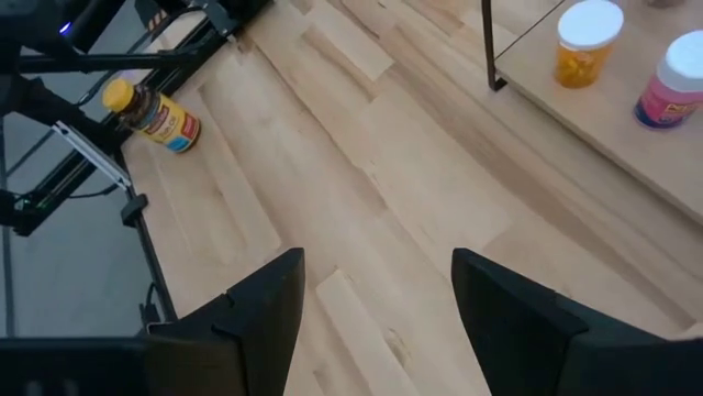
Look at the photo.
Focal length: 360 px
Down or up — which way should the gripper shift in the frame to retreat from the white cap @ (591, 21)?
Down.
Considering only down and up in the image, which one backs the gripper off from the pink bottle?
Down.
If the goal is clearance from the pink bottle, is the correct sideways move for the gripper right or left?
Left.
Would the white cap @ (591, 21) need to be nudged right or left to be horizontally centred in the image?
Left.
